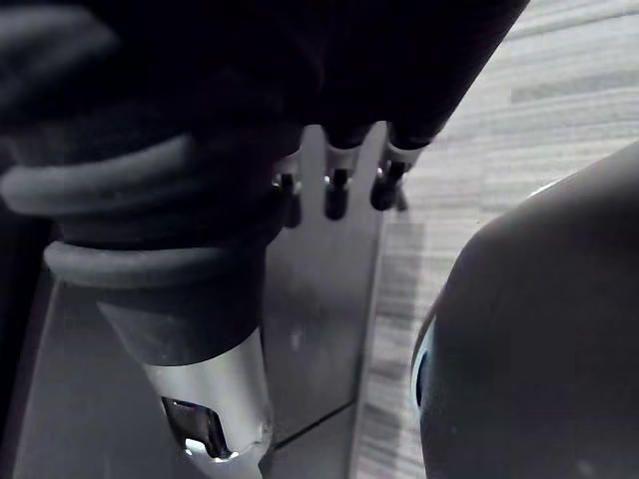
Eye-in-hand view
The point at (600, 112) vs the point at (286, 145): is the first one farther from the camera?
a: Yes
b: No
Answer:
a: Yes
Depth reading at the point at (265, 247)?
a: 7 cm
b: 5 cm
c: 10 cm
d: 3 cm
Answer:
a: 7 cm
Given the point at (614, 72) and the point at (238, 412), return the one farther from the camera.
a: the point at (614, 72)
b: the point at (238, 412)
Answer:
a: the point at (614, 72)
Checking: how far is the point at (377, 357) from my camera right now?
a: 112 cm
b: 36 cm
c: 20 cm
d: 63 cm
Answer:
d: 63 cm
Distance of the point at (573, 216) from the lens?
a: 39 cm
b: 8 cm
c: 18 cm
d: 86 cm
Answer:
c: 18 cm
